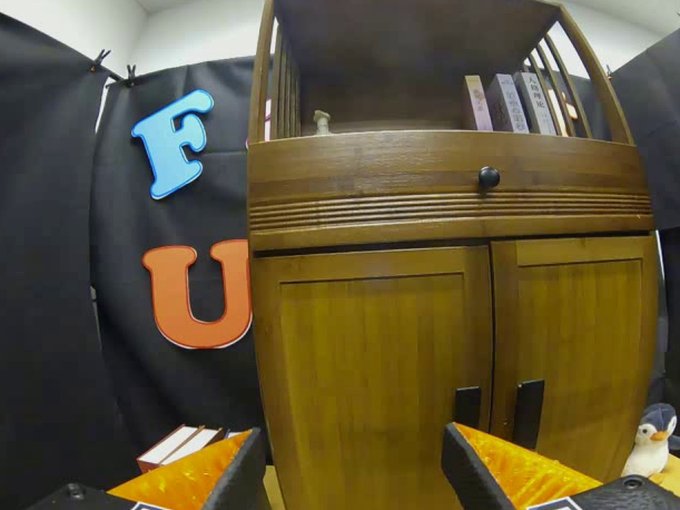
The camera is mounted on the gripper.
The round knob @ (488,177) sits 367mm from the camera.
Point (531,439) sits 347mm from the camera.
The brown wooden shoe cabinet @ (445,205) sits 380mm from the camera.
